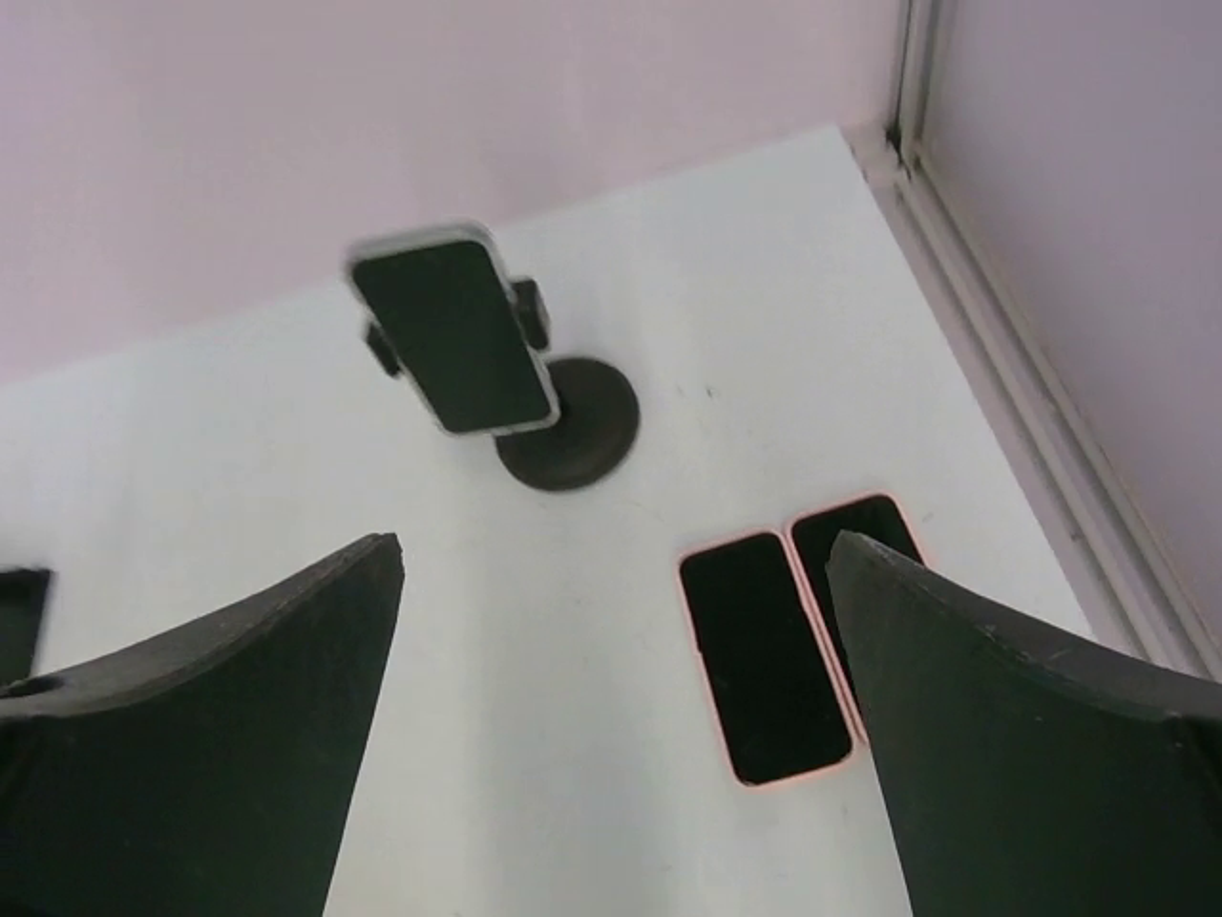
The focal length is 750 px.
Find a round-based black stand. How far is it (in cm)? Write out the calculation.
Location: (579, 449)
Edges: (532, 487), (615, 370)
Span in pixels = sqrt((615 - 532)**2 + (487 - 370)**2) = 143 px
Physical span ~ 10.5 cm
Distance = focal length * physical span / span in pixels = 750 * 10.5 / 143 = 55.1 cm
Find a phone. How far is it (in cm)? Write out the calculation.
Location: (783, 721)
Edges: (732, 542), (798, 773)
Span in pixels = sqrt((798 - 732)**2 + (773 - 542)**2) = 240 px
Physical span ~ 14.1 cm
Distance = focal length * physical span / span in pixels = 750 * 14.1 / 240 = 44.1 cm
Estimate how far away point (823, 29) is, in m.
0.566
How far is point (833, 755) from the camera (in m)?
0.414
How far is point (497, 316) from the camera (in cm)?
37.7
